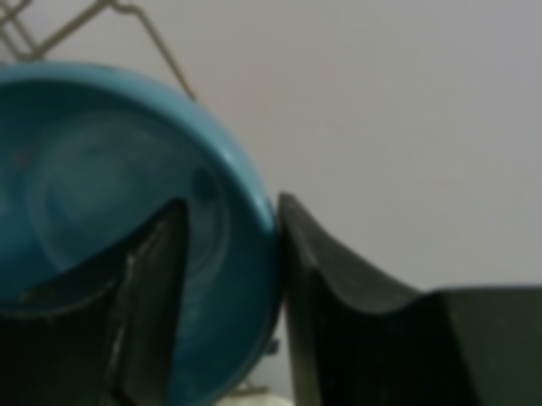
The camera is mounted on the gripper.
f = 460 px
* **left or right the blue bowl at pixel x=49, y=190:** left
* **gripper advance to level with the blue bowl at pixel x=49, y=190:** 14 millimetres
